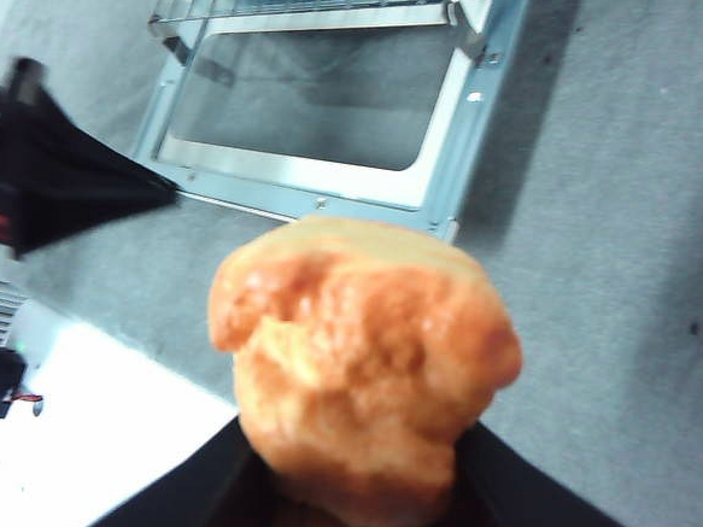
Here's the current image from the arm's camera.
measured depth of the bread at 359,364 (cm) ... 7.6
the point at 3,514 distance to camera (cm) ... 47.2
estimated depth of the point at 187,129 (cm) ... 47.1
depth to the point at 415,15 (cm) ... 34.7
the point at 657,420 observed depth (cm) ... 23.7
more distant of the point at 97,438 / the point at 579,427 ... point at 97,438
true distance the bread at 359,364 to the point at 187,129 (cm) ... 43.9
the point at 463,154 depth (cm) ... 27.5
